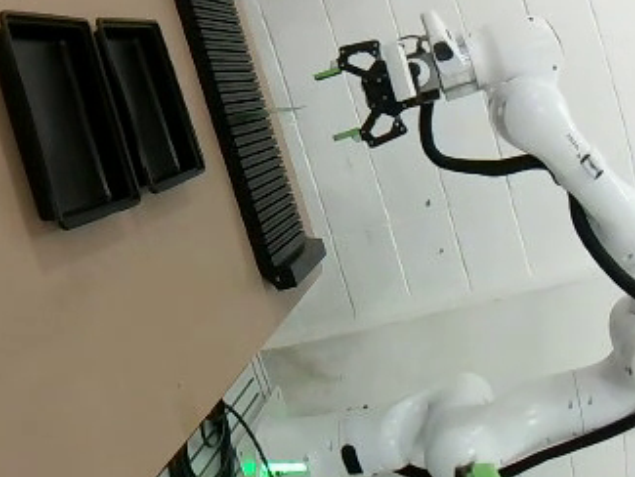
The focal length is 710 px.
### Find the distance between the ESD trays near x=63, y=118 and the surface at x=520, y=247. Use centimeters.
171.4 cm

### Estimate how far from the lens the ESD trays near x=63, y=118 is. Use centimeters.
61.5 cm

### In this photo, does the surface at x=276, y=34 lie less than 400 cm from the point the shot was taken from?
yes

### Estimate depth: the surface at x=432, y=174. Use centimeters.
212.0 cm

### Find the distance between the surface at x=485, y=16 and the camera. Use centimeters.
204.8 cm

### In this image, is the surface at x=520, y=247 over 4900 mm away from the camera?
no

